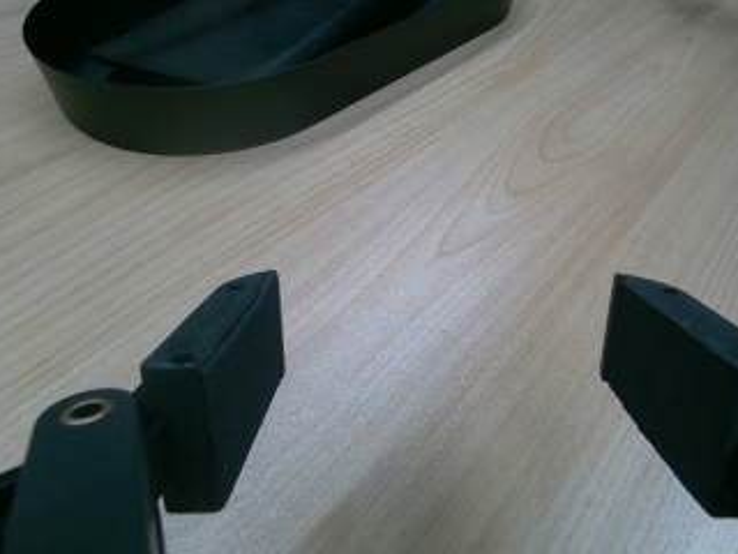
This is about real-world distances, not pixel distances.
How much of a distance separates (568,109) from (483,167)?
69mm

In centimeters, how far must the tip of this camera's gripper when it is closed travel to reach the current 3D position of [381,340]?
4.7

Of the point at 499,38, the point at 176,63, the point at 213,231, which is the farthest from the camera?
the point at 499,38

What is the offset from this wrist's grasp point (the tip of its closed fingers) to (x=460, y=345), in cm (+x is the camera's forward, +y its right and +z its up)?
(4.2, 1.2, -1.4)

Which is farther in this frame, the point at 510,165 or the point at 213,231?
the point at 510,165

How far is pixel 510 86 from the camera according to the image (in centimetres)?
25.8

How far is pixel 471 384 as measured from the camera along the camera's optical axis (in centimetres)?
14.6

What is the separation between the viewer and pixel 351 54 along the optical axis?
0.23m

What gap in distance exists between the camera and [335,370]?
15.0 centimetres

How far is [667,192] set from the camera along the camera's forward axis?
0.20 meters

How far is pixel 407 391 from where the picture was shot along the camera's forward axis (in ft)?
0.47

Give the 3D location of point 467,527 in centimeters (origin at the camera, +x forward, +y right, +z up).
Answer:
(12.0, 2.4, -6.1)

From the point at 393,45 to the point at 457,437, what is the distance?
0.19 m

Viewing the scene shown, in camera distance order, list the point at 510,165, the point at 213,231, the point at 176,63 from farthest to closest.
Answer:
the point at 176,63 → the point at 510,165 → the point at 213,231

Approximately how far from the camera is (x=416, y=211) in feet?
0.64

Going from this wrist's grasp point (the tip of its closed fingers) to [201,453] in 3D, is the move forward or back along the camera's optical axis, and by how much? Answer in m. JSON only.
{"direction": "back", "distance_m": 0.042}

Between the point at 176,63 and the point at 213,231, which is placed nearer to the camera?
the point at 213,231

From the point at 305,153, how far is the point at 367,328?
97 millimetres

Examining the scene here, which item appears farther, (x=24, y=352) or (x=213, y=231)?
(x=213, y=231)

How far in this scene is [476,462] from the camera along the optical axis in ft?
0.43

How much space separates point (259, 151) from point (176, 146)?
1.34 inches

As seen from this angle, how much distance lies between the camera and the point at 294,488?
0.418 feet

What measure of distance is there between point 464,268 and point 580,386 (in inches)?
2.16

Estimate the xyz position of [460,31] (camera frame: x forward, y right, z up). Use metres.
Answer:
(0.277, 0.051, 0.137)

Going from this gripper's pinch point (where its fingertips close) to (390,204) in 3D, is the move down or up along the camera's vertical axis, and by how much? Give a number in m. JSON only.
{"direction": "up", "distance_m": 0.036}

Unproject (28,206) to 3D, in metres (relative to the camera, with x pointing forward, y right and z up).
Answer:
(0.198, -0.130, 0.027)

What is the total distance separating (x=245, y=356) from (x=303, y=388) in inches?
2.61
